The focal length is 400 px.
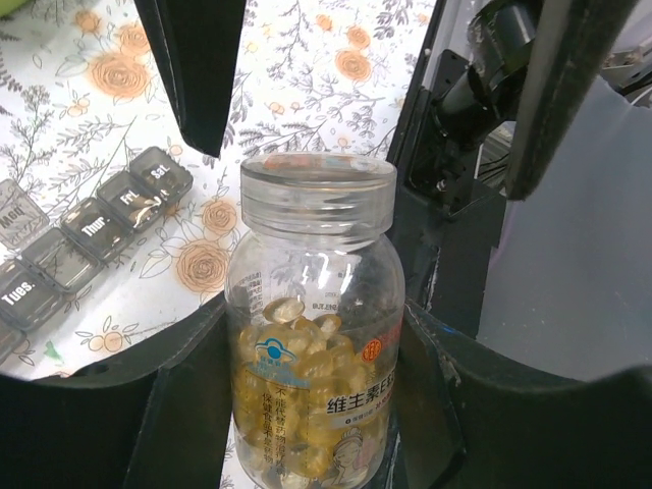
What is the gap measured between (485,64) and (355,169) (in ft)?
0.960

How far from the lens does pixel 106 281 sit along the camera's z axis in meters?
0.269

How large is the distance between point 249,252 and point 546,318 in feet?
1.269

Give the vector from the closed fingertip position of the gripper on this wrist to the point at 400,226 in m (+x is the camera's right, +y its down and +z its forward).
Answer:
(0.077, -0.038, 0.216)

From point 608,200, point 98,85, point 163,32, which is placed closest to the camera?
point 163,32

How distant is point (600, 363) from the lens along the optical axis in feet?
1.306

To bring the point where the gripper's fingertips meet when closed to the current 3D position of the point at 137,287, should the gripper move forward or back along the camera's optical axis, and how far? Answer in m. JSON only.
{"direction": "forward", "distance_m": 0.125}

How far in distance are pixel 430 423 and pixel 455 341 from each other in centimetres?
1.9

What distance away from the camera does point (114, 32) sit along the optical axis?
1.080 feet

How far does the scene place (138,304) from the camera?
27.1 centimetres

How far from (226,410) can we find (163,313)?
0.576 feet

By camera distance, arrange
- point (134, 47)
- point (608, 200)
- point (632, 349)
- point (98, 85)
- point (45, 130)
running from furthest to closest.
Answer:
point (608, 200), point (632, 349), point (134, 47), point (98, 85), point (45, 130)

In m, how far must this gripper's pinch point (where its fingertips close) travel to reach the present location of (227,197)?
0.191

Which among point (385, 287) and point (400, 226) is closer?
point (385, 287)

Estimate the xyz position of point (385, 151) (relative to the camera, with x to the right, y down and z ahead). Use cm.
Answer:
(6.5, -9.4, 38.7)

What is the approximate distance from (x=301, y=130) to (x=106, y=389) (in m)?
0.332

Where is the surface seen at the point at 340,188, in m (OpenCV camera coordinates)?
(0.005, -0.013, 0.085)

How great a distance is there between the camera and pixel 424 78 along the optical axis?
0.436 metres

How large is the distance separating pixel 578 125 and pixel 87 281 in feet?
1.892

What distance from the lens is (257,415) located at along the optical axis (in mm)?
107

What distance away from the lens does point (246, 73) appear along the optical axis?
36.1 centimetres

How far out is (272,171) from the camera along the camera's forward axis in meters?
0.091

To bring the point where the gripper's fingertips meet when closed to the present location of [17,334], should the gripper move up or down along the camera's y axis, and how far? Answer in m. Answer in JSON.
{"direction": "down", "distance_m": 0.032}

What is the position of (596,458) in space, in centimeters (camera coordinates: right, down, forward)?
(2.8, 2.1, 4.0)

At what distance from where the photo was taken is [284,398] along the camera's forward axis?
100mm

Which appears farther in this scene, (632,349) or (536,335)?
(632,349)

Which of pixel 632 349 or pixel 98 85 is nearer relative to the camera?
pixel 98 85
